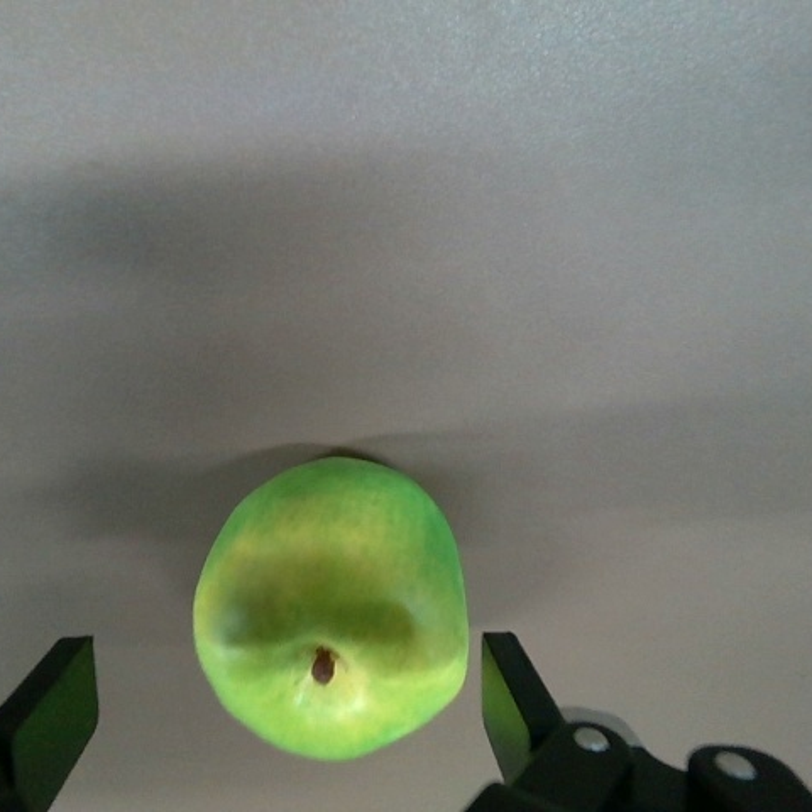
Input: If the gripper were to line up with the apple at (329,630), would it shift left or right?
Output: right
